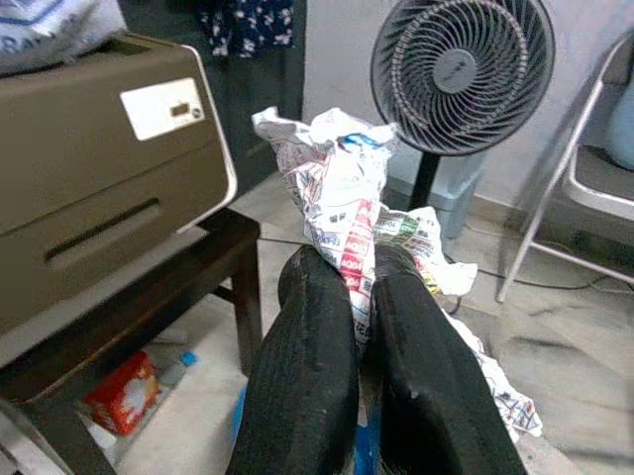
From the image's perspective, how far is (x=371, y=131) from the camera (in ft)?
0.32

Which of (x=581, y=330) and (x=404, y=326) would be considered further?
(x=581, y=330)

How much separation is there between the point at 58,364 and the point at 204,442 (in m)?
0.47

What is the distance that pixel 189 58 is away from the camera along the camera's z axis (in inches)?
18.38

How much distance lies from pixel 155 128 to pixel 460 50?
436 millimetres

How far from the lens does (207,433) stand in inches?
32.15

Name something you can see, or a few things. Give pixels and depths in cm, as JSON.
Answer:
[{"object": "crumpled paper wrapper", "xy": [342, 188], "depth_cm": 8.6}]

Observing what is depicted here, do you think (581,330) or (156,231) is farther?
(581,330)

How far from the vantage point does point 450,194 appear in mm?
1087

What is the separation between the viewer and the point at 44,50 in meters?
0.42

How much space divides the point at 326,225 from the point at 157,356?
3.180ft

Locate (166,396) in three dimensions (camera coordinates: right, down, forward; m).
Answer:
(-0.324, 0.353, 0.859)

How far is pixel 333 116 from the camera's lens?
101mm

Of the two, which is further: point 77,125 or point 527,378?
point 527,378

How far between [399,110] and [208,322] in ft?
2.30

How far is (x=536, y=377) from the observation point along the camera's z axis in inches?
37.68

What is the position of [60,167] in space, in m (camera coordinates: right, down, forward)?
(-0.237, -0.061, 0.368)

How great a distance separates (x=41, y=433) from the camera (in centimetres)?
44.5
